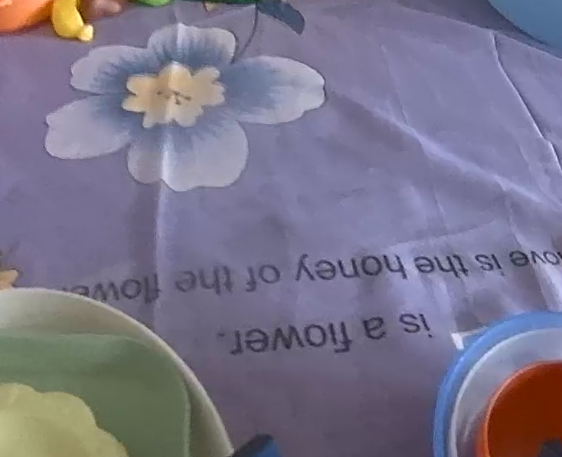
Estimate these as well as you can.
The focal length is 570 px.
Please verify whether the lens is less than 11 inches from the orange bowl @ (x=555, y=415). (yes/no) yes
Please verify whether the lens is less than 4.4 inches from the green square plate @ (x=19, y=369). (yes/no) no
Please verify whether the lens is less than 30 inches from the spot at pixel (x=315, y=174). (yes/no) yes
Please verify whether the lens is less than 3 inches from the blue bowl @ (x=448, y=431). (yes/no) no
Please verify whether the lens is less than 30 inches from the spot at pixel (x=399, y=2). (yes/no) yes
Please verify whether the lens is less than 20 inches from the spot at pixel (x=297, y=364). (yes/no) yes
